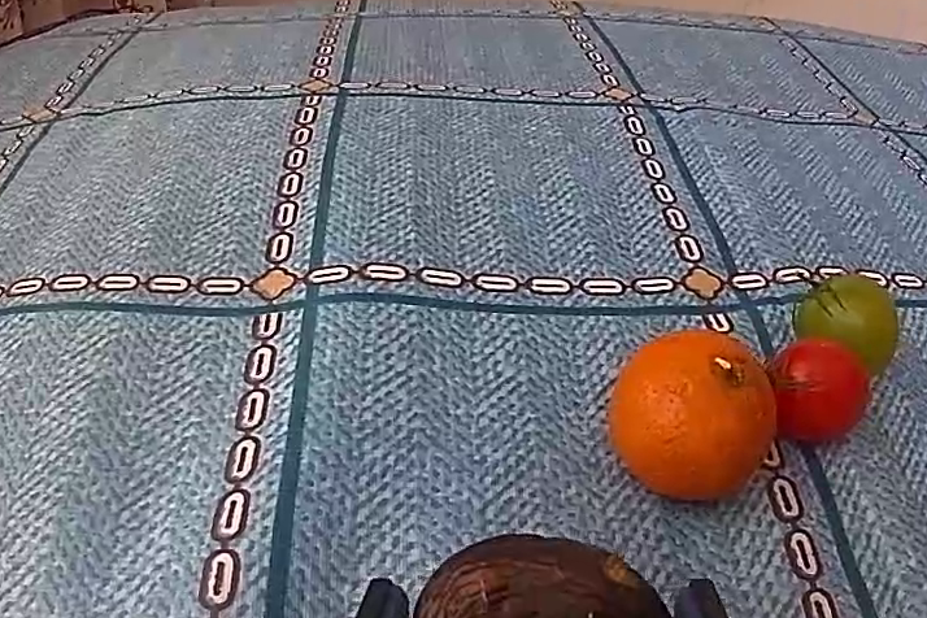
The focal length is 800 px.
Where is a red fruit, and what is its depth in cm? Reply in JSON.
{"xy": [821, 381], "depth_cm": 18.7}
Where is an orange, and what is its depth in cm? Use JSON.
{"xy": [691, 404], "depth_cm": 16.7}
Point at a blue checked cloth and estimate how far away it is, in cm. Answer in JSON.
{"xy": [165, 334], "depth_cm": 19.8}
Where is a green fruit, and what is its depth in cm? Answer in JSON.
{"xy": [851, 310], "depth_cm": 20.1}
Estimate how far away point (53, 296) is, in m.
0.201
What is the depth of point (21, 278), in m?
0.207
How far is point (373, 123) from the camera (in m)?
0.280
